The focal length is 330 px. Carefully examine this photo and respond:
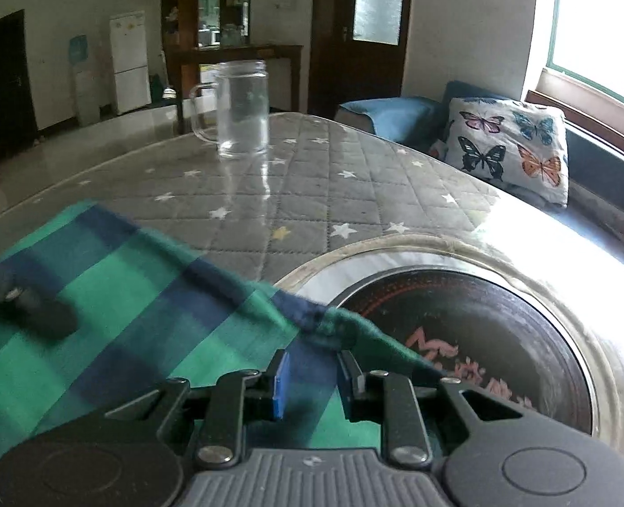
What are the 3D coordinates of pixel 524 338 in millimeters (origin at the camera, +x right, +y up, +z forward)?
(177, -68, 226)

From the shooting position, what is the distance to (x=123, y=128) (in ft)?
10.096

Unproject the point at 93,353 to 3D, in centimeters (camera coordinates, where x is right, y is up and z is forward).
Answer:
(-13.9, -6.0, 16.9)

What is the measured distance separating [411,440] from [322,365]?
105mm

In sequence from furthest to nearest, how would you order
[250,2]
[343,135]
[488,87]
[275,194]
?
[250,2] → [488,87] → [343,135] → [275,194]

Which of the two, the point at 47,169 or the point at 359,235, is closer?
the point at 359,235

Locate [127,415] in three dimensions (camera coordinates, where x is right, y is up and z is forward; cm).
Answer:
(-4.7, -4.0, 6.6)

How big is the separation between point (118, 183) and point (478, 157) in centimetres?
135.6

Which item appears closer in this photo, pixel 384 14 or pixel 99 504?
pixel 99 504

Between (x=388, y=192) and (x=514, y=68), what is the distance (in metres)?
1.712

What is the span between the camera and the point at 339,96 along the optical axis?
2.520 meters

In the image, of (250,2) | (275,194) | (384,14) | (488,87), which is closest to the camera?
(275,194)

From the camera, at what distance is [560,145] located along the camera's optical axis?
1.143 meters

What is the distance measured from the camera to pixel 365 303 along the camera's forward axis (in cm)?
25.4

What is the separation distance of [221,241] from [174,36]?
4799 mm

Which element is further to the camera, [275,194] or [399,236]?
[275,194]

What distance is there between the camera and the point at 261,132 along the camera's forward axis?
0.465 metres

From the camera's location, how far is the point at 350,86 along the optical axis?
240.6 centimetres

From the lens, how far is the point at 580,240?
0.358 meters

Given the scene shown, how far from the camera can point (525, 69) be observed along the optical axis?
52.10 inches

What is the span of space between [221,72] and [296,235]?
28.2 centimetres

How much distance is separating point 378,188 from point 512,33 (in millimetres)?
1756

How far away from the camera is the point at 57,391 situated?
139mm
